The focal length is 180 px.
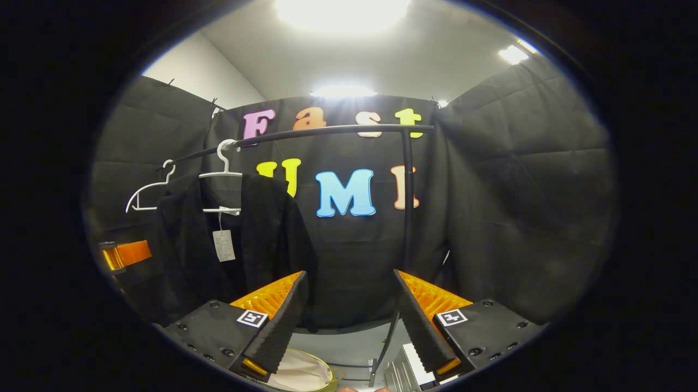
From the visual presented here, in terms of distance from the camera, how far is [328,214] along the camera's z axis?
1.011m

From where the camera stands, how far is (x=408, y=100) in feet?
3.538

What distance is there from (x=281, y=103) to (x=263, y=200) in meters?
1.143

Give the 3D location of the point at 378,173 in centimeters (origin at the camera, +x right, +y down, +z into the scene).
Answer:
(16.5, -17.7, 102.5)

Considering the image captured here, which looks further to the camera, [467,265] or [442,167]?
[442,167]

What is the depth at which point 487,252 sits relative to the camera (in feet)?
1.971

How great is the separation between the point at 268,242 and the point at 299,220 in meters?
0.117

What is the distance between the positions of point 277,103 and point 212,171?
0.771 metres

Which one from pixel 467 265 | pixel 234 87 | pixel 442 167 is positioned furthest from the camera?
pixel 234 87

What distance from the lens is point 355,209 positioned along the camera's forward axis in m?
1.007

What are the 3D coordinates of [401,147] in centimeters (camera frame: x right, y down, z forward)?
(32.2, -37.8, 103.7)

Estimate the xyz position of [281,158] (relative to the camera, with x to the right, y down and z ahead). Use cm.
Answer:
(-44.9, -31.0, 105.0)

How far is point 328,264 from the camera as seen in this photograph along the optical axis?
992 millimetres

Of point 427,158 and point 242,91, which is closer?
point 427,158

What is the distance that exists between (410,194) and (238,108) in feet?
5.211

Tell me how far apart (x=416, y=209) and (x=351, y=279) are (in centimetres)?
63.9

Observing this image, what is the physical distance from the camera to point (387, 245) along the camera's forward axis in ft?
3.298

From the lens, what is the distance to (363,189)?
3.331ft

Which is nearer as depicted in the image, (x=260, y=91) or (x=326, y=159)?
(x=326, y=159)

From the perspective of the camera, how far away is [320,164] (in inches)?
40.88

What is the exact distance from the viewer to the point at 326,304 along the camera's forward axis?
0.980 meters

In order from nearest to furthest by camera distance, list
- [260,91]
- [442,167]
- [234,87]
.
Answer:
[442,167] → [234,87] → [260,91]

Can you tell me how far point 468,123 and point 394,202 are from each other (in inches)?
27.69
